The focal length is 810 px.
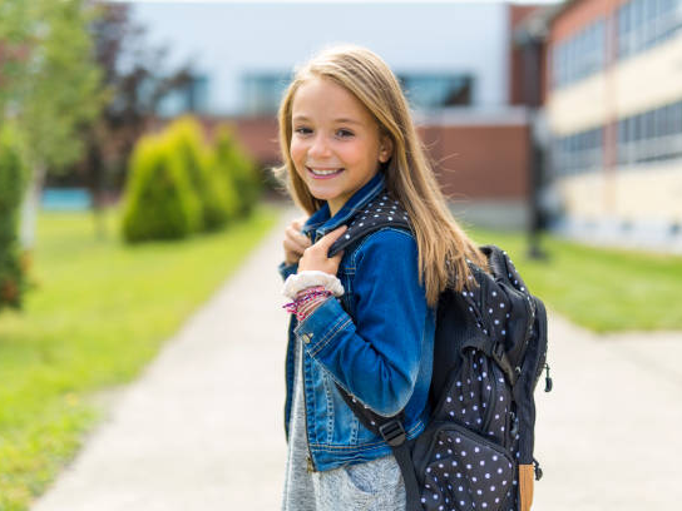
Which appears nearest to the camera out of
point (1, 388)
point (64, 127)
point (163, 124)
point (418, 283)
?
point (418, 283)

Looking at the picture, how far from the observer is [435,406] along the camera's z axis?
1828 millimetres

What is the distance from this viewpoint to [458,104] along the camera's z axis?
41232 mm

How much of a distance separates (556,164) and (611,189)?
20.5ft

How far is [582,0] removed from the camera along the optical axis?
26.1 meters

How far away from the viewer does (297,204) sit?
7.52ft

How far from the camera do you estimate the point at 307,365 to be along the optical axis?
191 centimetres

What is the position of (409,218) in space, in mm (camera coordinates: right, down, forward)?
(154, -83, 1821)

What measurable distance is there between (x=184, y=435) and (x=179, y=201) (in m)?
15.9

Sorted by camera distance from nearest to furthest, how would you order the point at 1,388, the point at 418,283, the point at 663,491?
the point at 418,283 → the point at 663,491 → the point at 1,388

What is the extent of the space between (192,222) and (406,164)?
19.3 metres

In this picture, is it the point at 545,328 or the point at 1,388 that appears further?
the point at 1,388

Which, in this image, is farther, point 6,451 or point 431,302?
point 6,451

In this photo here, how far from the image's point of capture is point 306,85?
186cm

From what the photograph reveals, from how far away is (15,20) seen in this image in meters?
17.2

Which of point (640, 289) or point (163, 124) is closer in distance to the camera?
point (640, 289)

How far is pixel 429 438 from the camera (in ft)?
5.90

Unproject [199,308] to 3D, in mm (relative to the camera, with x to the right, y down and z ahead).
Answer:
(-1648, 623, 9512)

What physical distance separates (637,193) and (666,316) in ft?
47.8

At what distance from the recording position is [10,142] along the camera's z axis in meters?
7.45

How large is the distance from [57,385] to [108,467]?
187 centimetres

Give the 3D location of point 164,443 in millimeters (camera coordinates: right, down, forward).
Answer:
(-959, 1028, 4438)

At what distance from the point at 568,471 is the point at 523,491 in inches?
86.4
